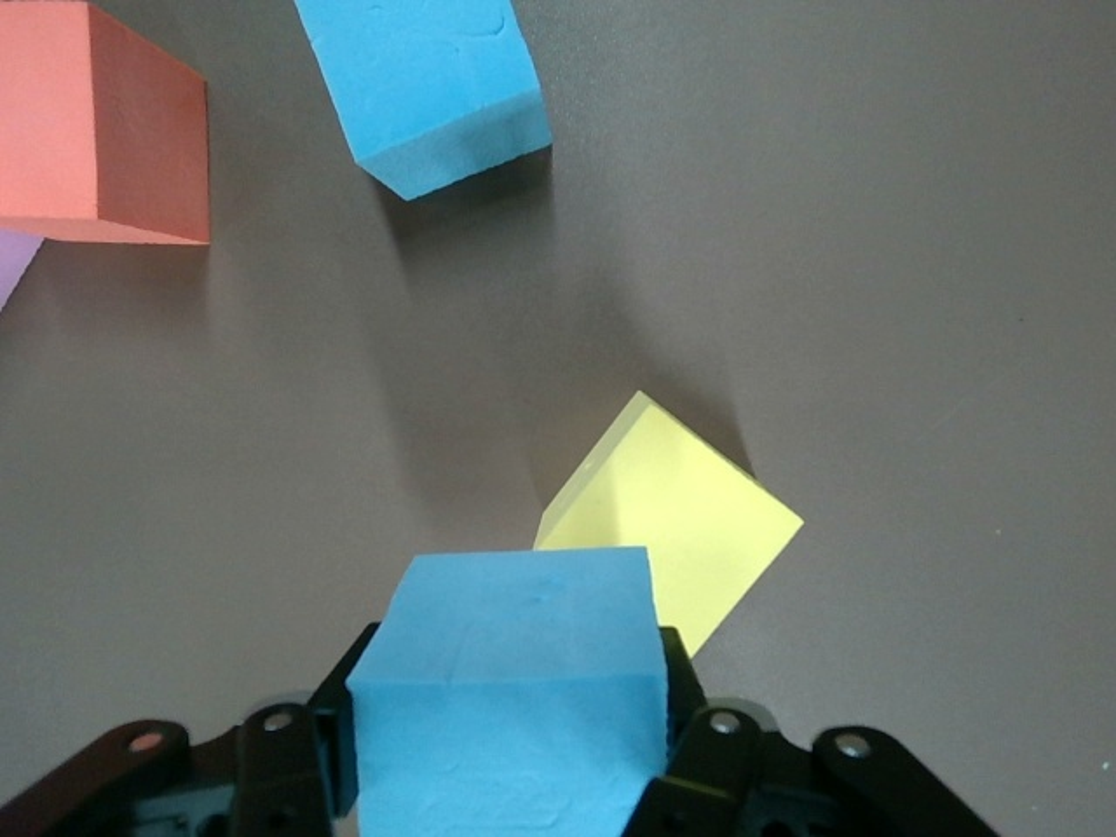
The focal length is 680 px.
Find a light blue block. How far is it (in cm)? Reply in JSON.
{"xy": [510, 680], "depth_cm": 12.0}
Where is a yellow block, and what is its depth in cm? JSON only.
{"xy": [653, 487], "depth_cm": 20.8}
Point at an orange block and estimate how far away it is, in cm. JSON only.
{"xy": [102, 114], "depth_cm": 20.3}
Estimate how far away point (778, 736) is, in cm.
11.5
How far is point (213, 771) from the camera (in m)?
0.107
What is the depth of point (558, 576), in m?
0.155
